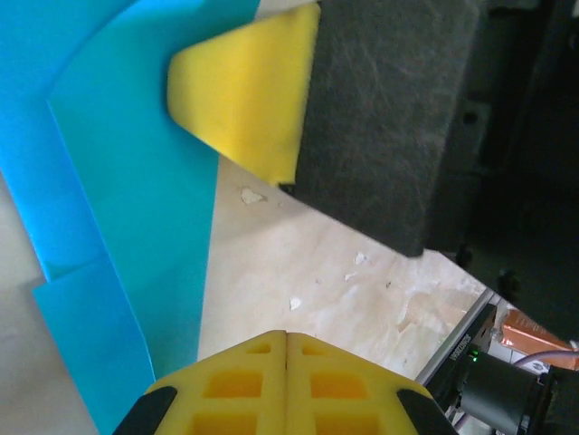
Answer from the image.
I want to know how far the paper near (x=127, y=226) is from the spot at (x=285, y=156). (Unit: cm) No need to be exact.
Close to 5 cm.

How far away does the spot at (x=326, y=94) sit from the point where this was shot? (Unit: cm) No need to be exact.
About 7 cm.

How far apart are the spot at (x=290, y=300) and the spot at (x=309, y=217) in real space, point to point? (Unit: cm) No need to be exact.
Approximately 4 cm.

What's nearer the camera in this picture, the paper near (x=127, y=226) or the spot at (x=440, y=63)?
The spot at (x=440, y=63), I think.

If I'm looking through this camera, how far away is the spot at (x=285, y=156)? (Unit: cm) No need to be exact.
About 7 cm from the camera.

So how far away from us is the spot at (x=290, y=300) in this picture? (Unit: cm) No need to be exact.
The camera is 15 cm from the spot at (x=290, y=300).

Of the spot at (x=309, y=217) and the spot at (x=440, y=68), which is a longer way from the camera?
I'd go with the spot at (x=309, y=217).

